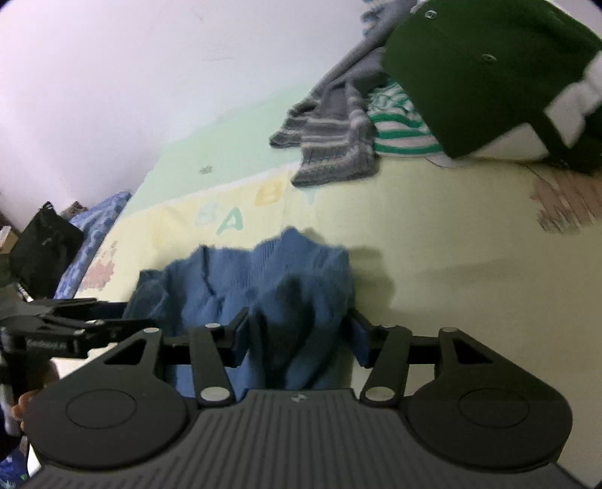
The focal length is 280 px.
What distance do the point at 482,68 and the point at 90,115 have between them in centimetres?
81.2

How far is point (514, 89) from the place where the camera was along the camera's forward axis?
0.472 feet

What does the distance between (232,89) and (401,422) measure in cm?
55.5

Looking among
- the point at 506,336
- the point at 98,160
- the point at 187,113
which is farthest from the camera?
the point at 98,160

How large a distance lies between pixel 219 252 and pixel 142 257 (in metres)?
0.155

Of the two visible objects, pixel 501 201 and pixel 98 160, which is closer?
pixel 501 201

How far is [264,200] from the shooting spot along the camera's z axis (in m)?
0.286

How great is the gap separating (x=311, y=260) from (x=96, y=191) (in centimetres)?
94.6

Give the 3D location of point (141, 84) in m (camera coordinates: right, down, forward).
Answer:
(-0.342, -0.346, 0.455)

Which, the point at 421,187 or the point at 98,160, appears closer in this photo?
the point at 421,187

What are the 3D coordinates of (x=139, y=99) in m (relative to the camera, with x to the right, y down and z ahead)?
(-0.360, -0.327, 0.485)

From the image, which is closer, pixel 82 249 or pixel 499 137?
pixel 499 137

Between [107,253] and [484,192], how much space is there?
1.719 ft

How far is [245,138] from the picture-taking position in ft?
1.359

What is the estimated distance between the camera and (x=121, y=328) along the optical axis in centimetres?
17.9

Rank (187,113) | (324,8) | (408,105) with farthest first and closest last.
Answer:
(187,113) → (324,8) → (408,105)

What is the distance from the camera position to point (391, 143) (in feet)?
0.789

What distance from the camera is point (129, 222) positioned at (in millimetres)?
426

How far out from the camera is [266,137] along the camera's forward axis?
15.07 inches

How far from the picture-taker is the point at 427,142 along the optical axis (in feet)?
0.734

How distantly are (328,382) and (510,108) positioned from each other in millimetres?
229

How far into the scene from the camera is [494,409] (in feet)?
0.142

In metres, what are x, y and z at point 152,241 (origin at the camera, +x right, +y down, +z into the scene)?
(-0.203, -0.006, 0.343)
